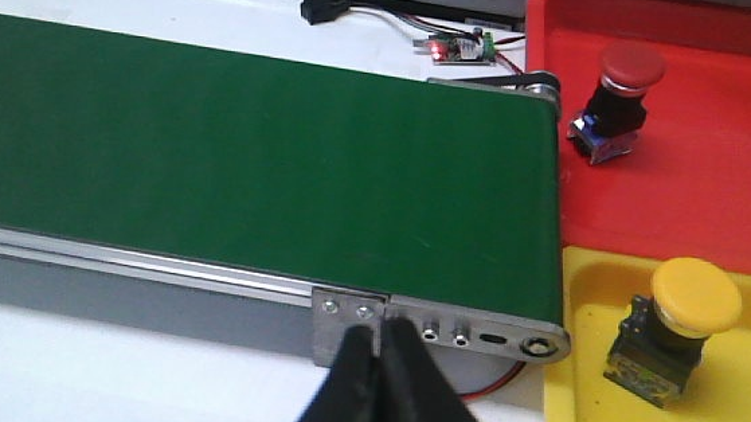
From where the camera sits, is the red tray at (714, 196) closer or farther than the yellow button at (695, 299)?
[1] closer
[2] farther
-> 2
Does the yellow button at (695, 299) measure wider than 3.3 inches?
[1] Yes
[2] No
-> 2
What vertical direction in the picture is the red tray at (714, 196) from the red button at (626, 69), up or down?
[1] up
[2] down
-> 2
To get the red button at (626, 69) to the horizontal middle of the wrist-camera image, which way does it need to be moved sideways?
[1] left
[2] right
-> 1
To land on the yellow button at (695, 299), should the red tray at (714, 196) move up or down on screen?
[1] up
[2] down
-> 2
